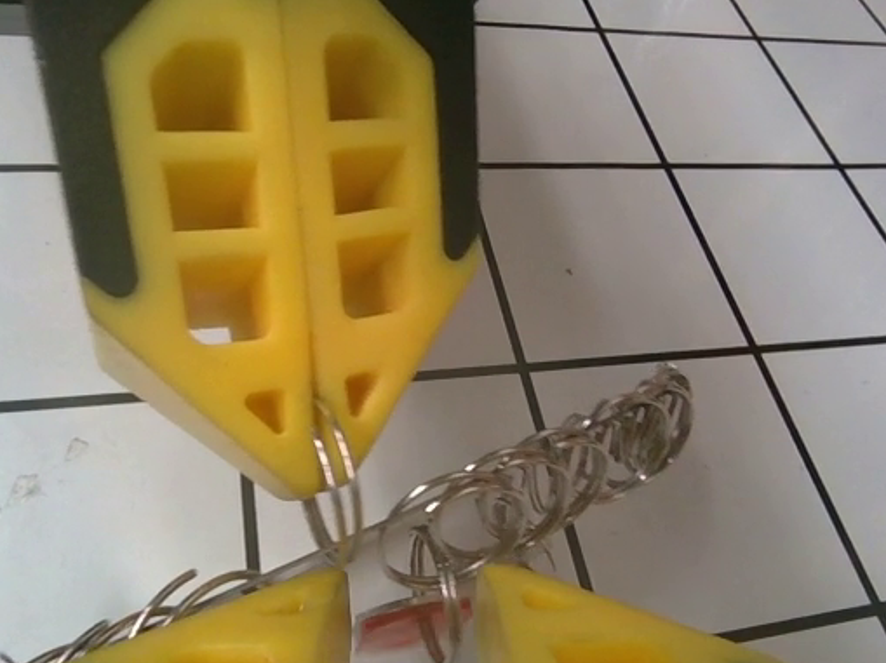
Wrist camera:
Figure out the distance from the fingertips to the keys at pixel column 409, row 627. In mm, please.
112 millimeters, roughly.
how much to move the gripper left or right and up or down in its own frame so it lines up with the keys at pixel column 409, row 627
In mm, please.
Go 1 millimeter to the right and 86 millimeters down.
